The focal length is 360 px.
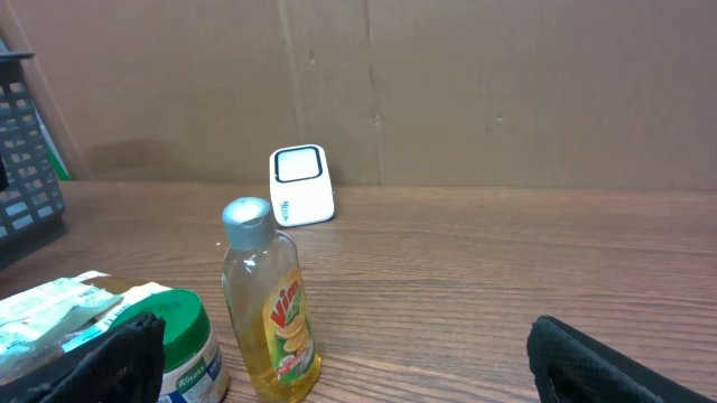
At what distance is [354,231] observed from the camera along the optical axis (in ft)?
1.68

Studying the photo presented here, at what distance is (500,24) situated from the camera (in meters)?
0.49

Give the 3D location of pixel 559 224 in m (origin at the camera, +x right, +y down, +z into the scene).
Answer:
(0.266, 0.032, 0.470)

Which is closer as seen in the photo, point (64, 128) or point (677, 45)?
point (677, 45)

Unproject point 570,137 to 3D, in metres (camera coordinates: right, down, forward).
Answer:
(0.315, -0.092, 0.527)

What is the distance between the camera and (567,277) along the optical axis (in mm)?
378

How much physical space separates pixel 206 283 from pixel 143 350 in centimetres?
37.9

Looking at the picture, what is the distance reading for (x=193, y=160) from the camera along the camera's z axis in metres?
0.77

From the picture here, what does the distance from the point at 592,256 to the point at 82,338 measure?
50.4 cm

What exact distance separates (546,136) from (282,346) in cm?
47.9

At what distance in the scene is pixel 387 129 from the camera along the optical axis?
60.7 cm

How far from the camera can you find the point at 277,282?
0.24 meters

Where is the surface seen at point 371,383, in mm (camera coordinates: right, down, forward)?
(13, 147, 289)

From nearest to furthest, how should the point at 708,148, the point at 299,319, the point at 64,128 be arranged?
the point at 299,319 < the point at 708,148 < the point at 64,128

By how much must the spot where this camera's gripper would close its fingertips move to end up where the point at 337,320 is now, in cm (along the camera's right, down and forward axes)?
(-1.7, 8.4, 26.2)

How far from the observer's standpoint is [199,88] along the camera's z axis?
685 millimetres

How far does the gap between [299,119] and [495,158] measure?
0.34m

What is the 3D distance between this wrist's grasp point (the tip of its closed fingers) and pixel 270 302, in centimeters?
16.1

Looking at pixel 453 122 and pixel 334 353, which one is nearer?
pixel 334 353

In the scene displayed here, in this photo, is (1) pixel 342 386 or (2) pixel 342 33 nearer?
(1) pixel 342 386

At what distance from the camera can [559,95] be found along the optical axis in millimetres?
508

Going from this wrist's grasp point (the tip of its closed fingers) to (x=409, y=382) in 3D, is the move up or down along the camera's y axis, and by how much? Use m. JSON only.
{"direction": "down", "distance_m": 0.110}

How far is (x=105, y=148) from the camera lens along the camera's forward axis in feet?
2.75

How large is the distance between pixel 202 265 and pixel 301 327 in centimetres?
25.6

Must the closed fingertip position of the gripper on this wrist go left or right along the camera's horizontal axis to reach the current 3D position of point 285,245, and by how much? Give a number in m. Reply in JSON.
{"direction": "left", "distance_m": 0.047}

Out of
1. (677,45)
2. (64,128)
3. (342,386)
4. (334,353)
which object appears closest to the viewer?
(342,386)
